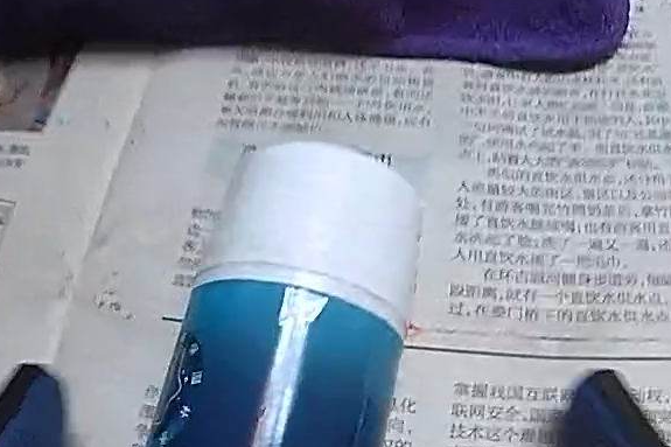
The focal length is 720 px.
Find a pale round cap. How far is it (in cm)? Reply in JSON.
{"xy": [319, 216], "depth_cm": 10.9}
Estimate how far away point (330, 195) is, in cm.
11.2
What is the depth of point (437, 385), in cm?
12.6
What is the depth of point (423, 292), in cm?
13.6
